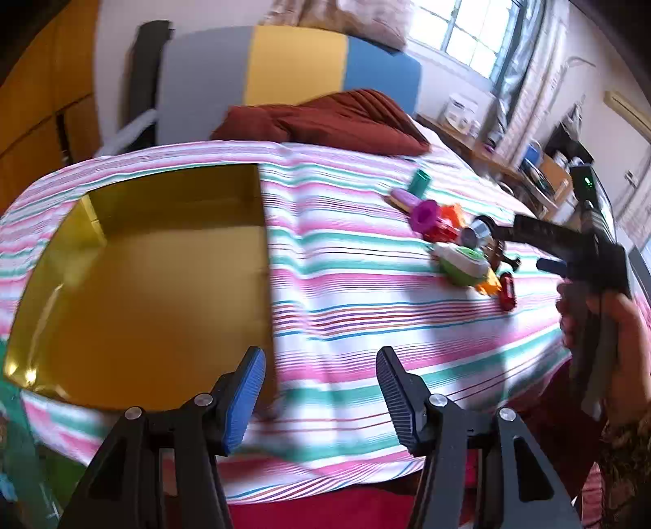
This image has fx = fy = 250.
**What's the range from the camera to point <433, 265>?
A) 12.1 inches
B) 23.1 inches**
A

**Point <391, 311>: less than 20 inches from camera?
A) No
B) Yes**
B

**Is the camera more than 20 inches away from point <208, 122>?
A) Yes
B) No**
A

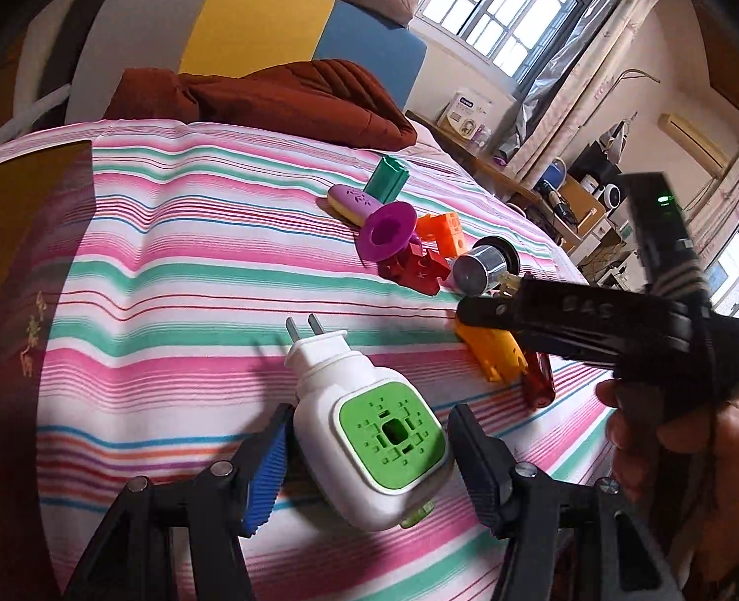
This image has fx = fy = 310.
**What's the range from the camera to point <531, 325>?
A) 4.5 inches
B) 2.5 inches**
A

**Point <269, 559>: less than 6 inches from camera?
A) Yes
B) No**
A

**Is the camera more than 7 inches away from point <162, 301>?
A) No
B) Yes**
A

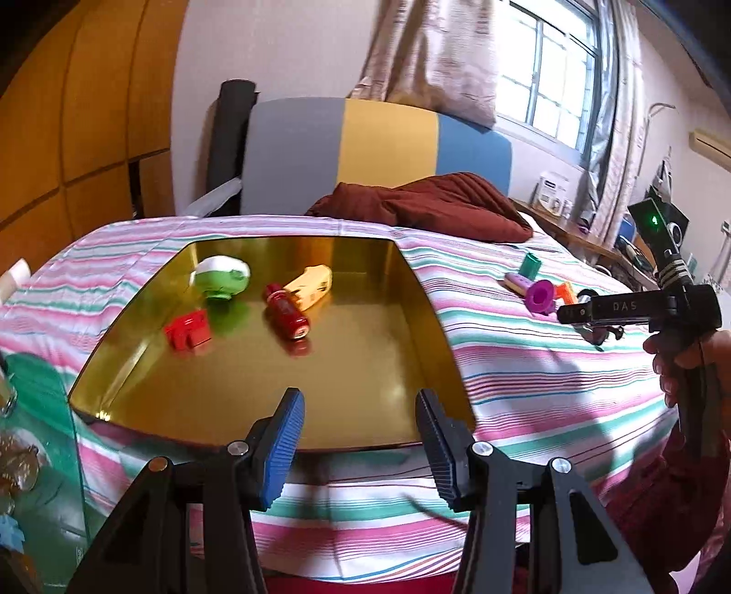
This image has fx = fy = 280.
**What's the range from the camera to point <221, 277>?
A) 5.4 inches
B) 9.9 inches**
B

**Point <524, 421>: less than 3 inches from camera?
A) No
B) Yes**
A

**Is the camera more than 4 inches away from point <398, 373>?
A) No
B) Yes**
B

